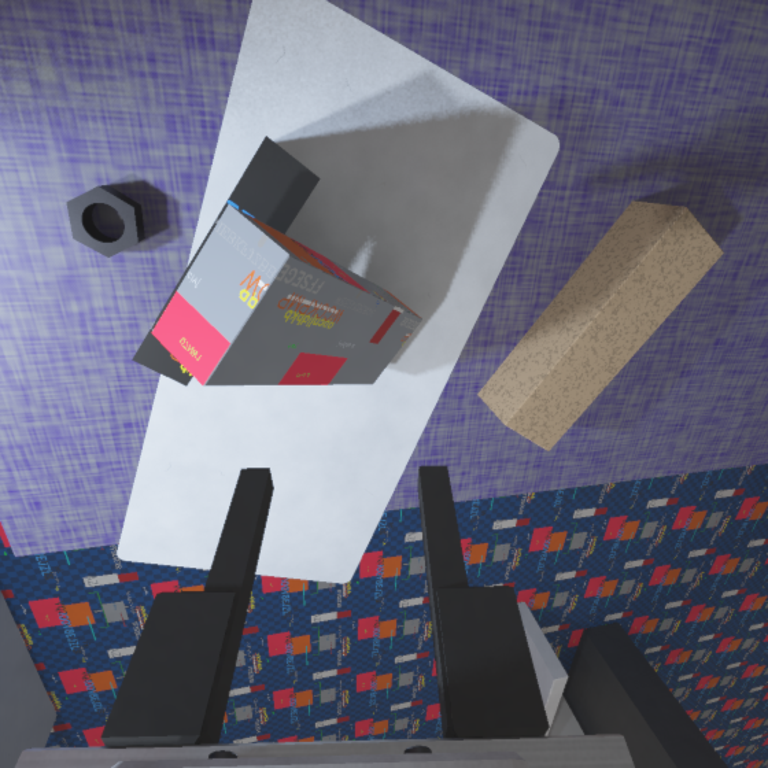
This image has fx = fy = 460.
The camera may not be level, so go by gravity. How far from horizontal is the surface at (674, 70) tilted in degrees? ~0°
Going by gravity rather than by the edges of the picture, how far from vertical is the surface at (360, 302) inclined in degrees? ~42°
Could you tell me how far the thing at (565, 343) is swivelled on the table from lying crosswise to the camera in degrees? ~54°
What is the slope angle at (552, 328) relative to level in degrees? ~90°
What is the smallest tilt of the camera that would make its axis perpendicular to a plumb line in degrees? ~61°
